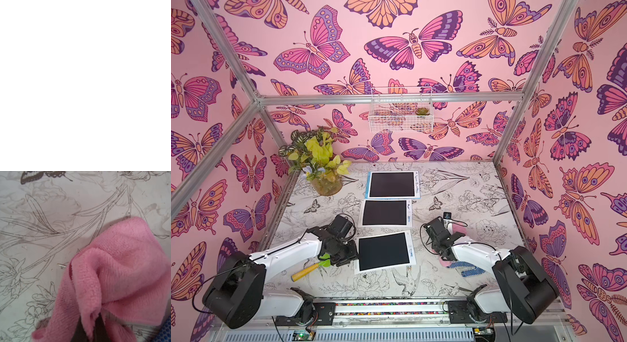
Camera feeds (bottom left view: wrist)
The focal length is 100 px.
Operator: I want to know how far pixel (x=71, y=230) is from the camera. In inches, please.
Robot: around 4.9 in
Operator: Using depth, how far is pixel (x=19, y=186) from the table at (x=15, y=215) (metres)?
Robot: around 0.038 m
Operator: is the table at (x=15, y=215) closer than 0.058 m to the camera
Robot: no
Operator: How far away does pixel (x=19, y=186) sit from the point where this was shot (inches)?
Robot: around 5.0 in
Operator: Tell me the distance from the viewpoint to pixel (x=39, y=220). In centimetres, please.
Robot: around 12.4 cm
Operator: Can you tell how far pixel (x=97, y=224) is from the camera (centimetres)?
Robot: around 12.9 cm
